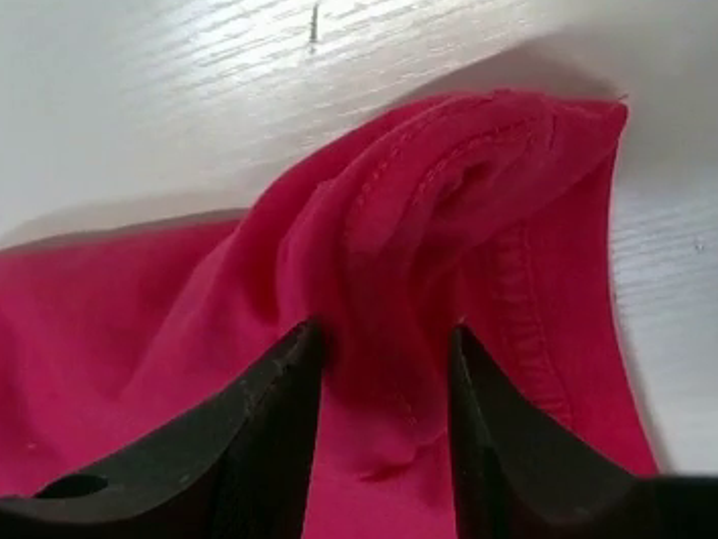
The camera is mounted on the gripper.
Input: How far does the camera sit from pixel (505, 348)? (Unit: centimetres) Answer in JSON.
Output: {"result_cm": 18.0}
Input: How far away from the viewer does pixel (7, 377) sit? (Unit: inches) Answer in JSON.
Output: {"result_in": 9.4}
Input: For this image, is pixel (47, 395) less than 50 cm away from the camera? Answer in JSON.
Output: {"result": true}
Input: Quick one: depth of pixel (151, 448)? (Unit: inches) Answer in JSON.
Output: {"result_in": 3.5}
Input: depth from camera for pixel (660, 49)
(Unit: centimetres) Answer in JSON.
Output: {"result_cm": 14.7}
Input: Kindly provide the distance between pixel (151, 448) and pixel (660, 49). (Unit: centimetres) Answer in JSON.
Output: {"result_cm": 11.6}
